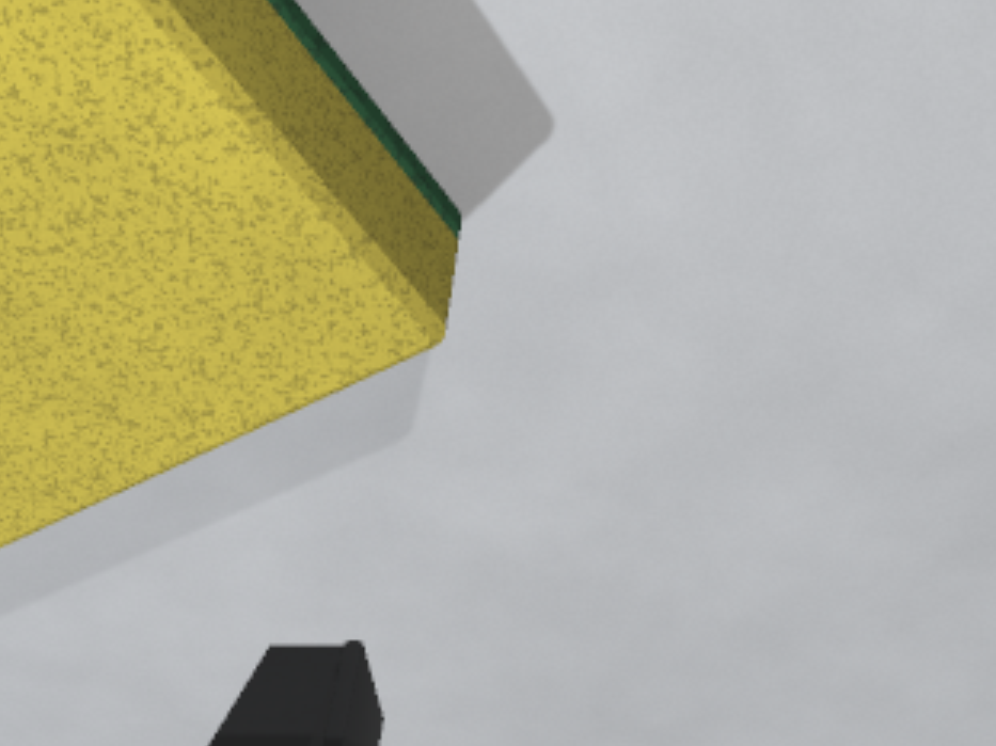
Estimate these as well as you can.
How far am I from the sponge seen at <65, 216>, measured at the fingertips? Tell me briefly.
Looks like 0.116 metres.

